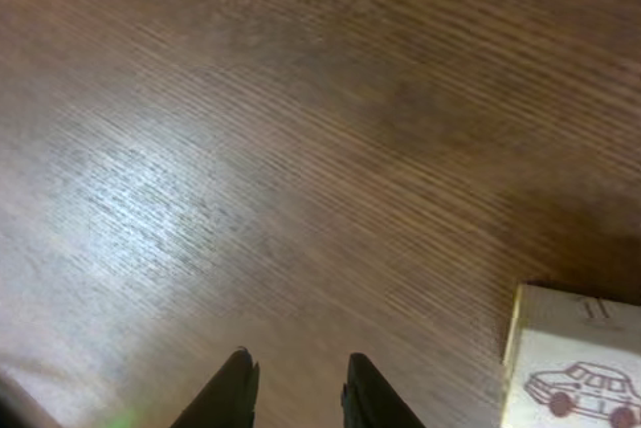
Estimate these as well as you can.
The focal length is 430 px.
- Which vertical line of a 3x3 composition grid lies closer to the block at [593, 357]: left or right?
- Right
- If the gripper's lateral error is its position minus the car drawing at [590, 390]'s, with leftward positive in the camera view, is that error positive or negative?
- Positive
